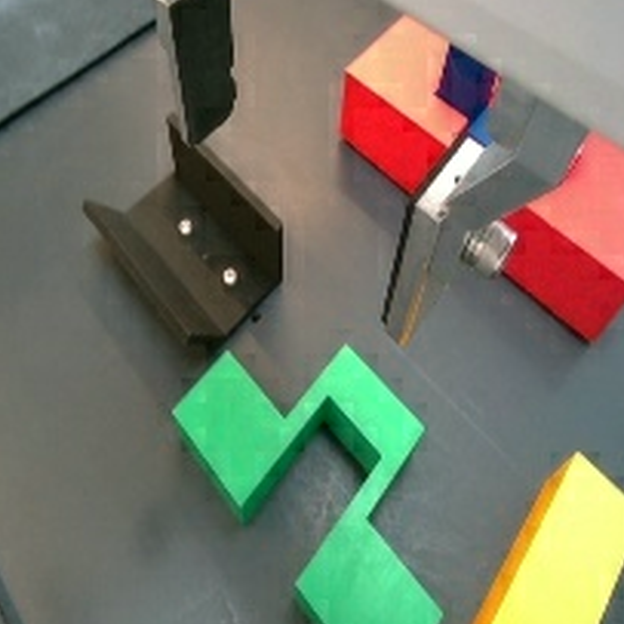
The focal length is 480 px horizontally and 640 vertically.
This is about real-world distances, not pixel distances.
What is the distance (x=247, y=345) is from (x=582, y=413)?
0.743 feet

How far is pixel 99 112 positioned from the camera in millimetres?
429

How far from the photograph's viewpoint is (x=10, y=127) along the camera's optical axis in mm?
414

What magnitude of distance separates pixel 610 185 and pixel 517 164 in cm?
30.3

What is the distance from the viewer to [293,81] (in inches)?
18.12

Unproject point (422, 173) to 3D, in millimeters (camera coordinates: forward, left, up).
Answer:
(384, -86, 82)

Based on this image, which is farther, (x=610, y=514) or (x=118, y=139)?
(x=118, y=139)

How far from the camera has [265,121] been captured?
43.4 centimetres

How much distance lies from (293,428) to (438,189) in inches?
7.33

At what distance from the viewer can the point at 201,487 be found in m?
0.292

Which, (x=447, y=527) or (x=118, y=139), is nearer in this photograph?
(x=447, y=527)

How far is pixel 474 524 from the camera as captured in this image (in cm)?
29.6

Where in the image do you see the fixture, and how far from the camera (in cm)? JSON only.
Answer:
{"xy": [189, 250], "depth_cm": 36.0}

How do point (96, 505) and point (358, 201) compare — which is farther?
point (358, 201)

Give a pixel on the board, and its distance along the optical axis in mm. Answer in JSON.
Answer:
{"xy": [305, 305], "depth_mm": 354}

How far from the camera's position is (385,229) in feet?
1.275

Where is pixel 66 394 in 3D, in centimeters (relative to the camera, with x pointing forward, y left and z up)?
(31.0, 16.6, -4.2)

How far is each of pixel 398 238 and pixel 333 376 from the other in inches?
5.02

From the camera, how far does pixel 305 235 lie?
0.381 m
